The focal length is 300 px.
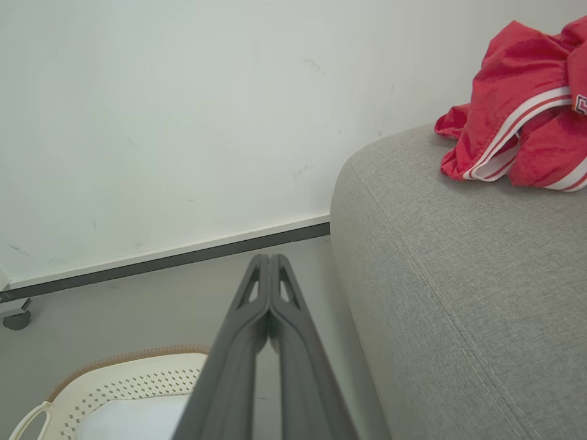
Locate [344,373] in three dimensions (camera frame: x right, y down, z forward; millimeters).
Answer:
(91, 277, 523)

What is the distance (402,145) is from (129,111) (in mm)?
561

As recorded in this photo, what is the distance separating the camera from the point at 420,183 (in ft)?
1.12

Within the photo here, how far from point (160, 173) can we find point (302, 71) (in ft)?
1.31

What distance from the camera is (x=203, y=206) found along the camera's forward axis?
77.8cm

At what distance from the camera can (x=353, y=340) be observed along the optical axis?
574mm

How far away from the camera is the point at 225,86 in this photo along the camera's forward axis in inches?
24.94

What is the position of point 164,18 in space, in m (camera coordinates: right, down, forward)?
(-0.240, -0.376, 0.560)

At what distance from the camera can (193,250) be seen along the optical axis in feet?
2.73

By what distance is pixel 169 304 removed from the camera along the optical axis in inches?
29.47

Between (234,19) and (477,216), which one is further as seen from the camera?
(234,19)

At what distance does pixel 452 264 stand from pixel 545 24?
0.68 m

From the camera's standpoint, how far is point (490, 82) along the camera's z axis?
0.28 m

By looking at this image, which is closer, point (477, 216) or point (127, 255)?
point (477, 216)

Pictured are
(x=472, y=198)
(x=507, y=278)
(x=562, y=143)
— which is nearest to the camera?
(x=507, y=278)

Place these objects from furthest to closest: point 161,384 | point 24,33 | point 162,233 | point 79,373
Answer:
point 162,233
point 24,33
point 161,384
point 79,373

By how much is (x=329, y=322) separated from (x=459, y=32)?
2.090ft

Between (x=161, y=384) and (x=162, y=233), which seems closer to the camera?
(x=161, y=384)

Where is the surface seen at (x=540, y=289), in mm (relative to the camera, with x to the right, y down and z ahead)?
(166, 47, 203)

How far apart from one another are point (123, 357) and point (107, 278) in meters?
0.52

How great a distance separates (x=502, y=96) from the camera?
0.876 feet

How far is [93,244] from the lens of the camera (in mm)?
807

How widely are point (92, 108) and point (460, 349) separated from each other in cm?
76.4
